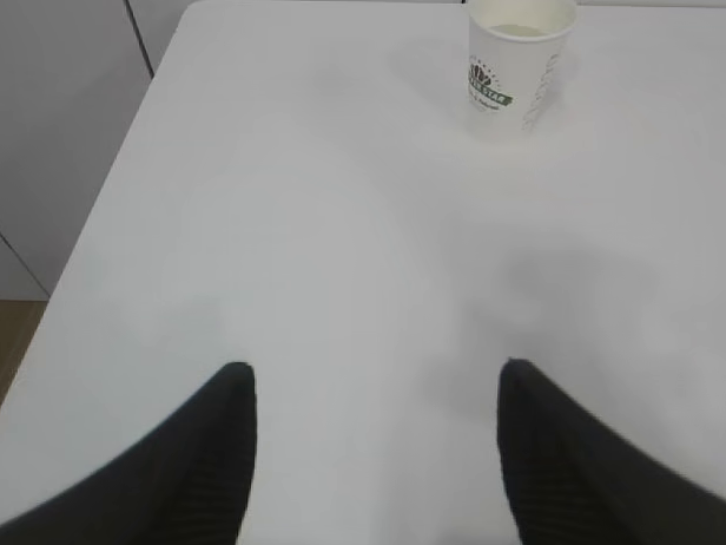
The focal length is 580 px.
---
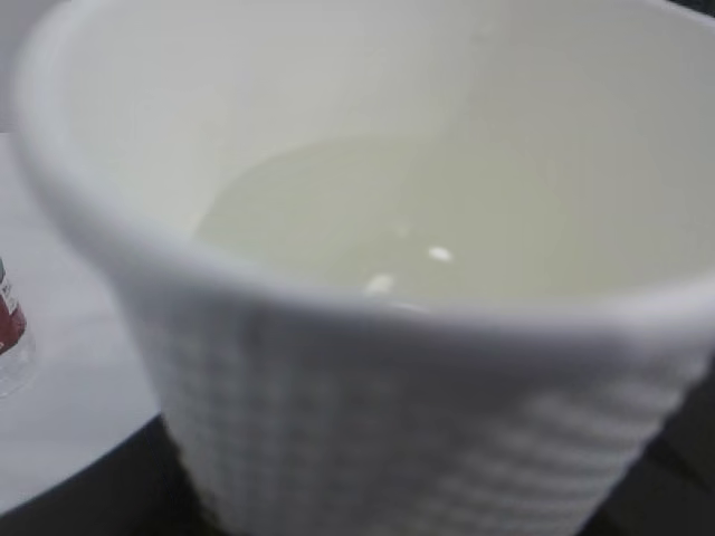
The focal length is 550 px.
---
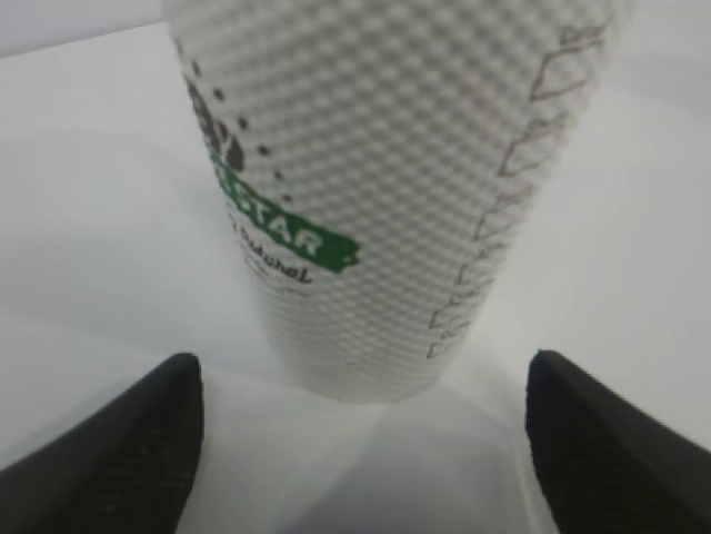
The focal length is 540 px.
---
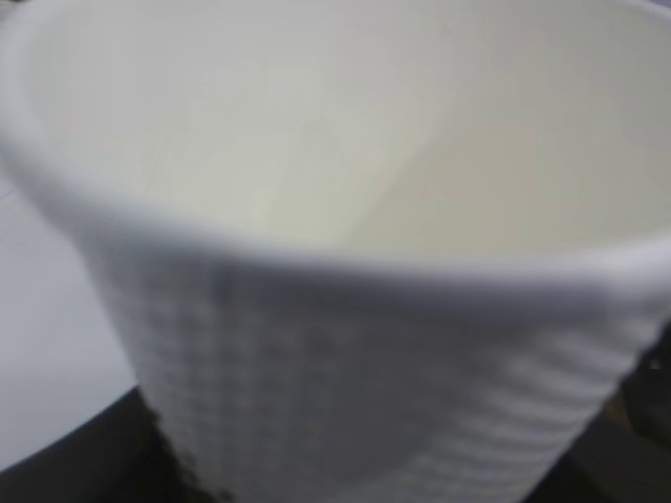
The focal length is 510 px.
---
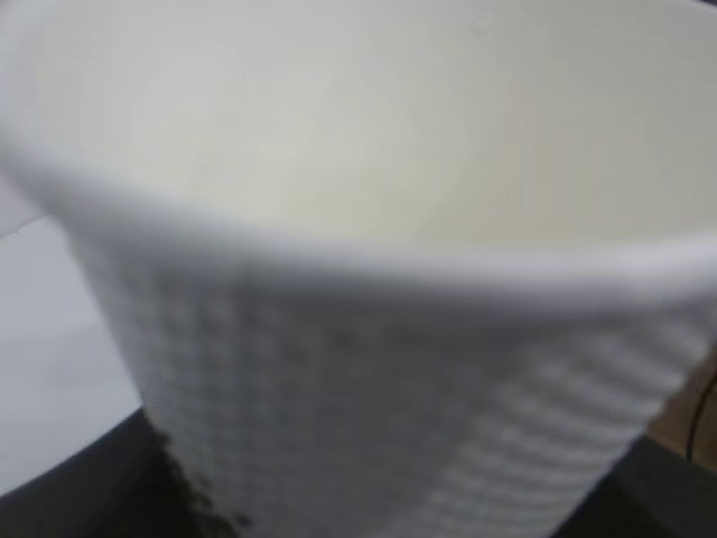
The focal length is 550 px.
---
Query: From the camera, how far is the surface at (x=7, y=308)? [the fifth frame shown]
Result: Approximately 450 millimeters
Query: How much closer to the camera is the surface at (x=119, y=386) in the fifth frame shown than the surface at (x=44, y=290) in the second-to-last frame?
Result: 103 millimeters
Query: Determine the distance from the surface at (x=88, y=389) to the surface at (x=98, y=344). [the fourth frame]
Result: Approximately 47 millimeters
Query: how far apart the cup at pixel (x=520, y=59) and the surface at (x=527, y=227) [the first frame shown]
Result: Approximately 129 millimeters
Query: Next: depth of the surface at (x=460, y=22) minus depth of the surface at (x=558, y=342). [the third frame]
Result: Approximately -90 millimeters
